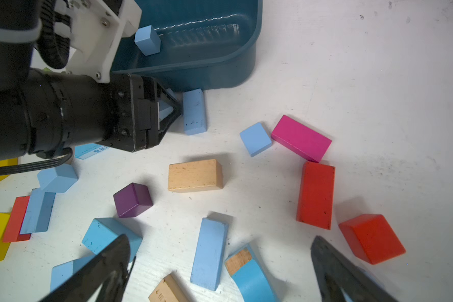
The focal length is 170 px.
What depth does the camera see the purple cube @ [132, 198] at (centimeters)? Approximately 20.7 centimetres
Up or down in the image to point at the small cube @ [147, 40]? Up
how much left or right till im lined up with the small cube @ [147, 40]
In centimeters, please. 12.6 centimetres to the left
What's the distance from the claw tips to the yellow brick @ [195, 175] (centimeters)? Approximately 11.0 centimetres
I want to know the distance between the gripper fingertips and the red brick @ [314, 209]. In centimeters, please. Approximately 12.4 centimetres
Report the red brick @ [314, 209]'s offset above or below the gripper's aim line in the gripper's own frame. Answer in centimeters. 4.3 centimetres down
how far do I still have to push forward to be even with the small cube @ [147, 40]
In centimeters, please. Approximately 27.0 centimetres
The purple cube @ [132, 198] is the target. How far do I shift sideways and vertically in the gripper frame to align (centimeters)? 10.8 centimetres to the left / 5.5 centimetres down
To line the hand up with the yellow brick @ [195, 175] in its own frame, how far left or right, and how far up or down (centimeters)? 3.1 centimetres to the left / 2.8 centimetres down
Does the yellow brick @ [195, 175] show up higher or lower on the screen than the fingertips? Higher
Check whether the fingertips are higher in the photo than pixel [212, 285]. Yes
